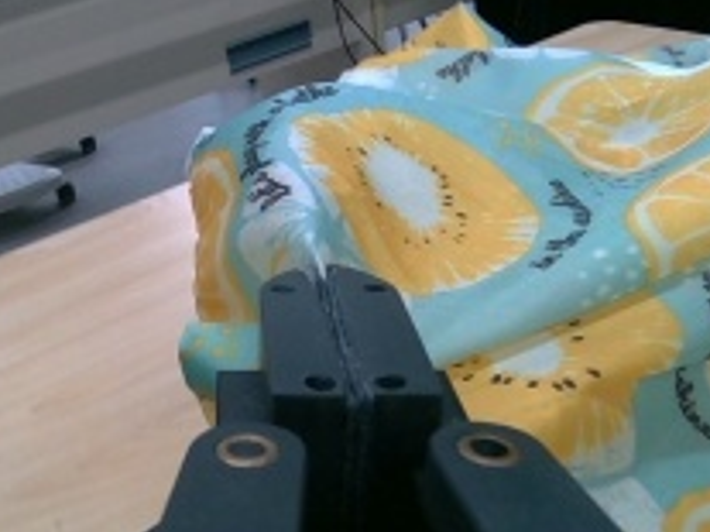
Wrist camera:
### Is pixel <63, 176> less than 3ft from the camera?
No

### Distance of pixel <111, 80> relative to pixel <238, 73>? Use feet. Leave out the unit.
0.9

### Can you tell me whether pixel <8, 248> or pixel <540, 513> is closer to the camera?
pixel <540, 513>

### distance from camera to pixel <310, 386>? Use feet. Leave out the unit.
0.3

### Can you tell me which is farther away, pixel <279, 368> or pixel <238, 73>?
pixel <238, 73>

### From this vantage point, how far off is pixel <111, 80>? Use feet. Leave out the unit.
4.7

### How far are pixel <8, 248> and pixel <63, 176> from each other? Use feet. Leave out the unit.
0.8

